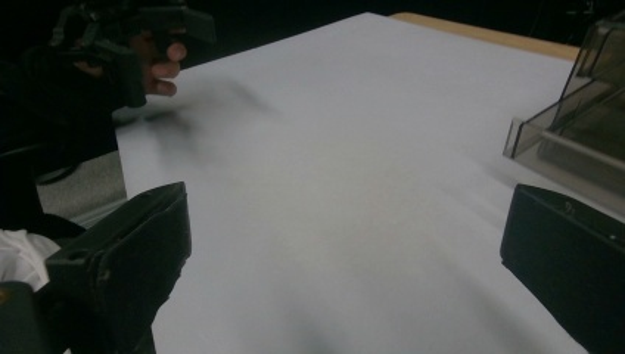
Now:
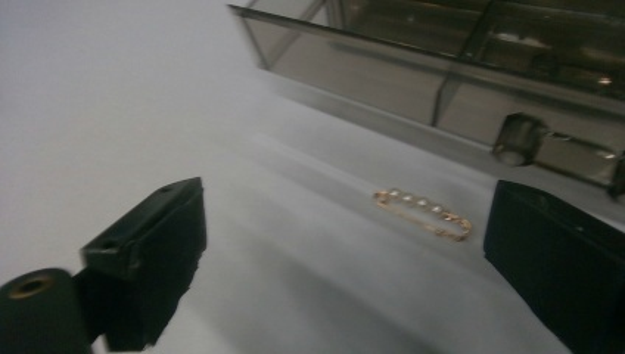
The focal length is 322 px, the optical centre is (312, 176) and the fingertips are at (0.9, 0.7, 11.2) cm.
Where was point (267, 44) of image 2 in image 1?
[523, 142]
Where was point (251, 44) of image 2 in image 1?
[513, 142]
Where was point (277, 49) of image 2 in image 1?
[525, 145]
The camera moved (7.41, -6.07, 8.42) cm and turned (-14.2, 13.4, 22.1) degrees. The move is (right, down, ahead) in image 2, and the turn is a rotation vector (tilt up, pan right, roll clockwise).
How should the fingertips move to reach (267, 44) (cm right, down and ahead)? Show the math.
Same point in image 1: (523, 142)
Lens distortion: small
Corrected for the turn = (523, 142) rotated by (14.2, -13.4, -22.1) degrees = (401, 5)
Disparity in x = 401 - 267 = 134 px
Pixels from centre = 401 - 312 = 89 px
Depth = (focal length * move right - pixels from centre * move ahead) / disparity = (322 * 7.41 - 89 * 8.42) / 134 = (2386.02 - 749.38) / 134 = 1636.64 / 134 = 12.2 cm
Right of the camera = (x - centre x) * depth / focal length = (267 - 312) * 12.2 / 322 = -1.7 cm
Down from the camera = (y - centre y) * depth / focal length = (44 - 176) * 12.2 / 322 = -5.0 cm
From the fingertips = (right, down, depth) - fingertips = (-1.7, -5.0, 12.2) - (0.9, 0.7, 11.2) = (-2.6, -5.7, 1.0) cm
Between the fingers? no
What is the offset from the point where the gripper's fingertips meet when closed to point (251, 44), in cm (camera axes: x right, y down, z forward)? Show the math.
Same point in image 1: (513, 142)
Lens distortion: small
Corrected for the turn = (513, 142) rotated by (14.2, -13.4, -22.1) degrees = (392, 8)
Disparity in x = 392 - 251 = 141 px
Pixels from centre = 392 - 312 = 80 px
Depth = (focal length * move right - pixels from centre * move ahead) / disparity = (322 * 7.41 - 80 * 8.42) / 141 = (2386.02 - 673.6) / 141 = 1712.42 / 141 = 12.1 cm
Right of the camera = (x - centre x) * depth / focal length = (251 - 312) * 12.1 / 322 = -2.3 cm
Down from the camera = (y - centre y) * depth / focal length = (44 - 176) * 12.1 / 322 = -5.0 cm
From the fingertips = (right, down, depth) - fingertips = (-2.3, -5.0, 12.1) - (0.9, 0.7, 11.2) = (-3.2, -5.7, 0.9) cm
Between the fingers? no
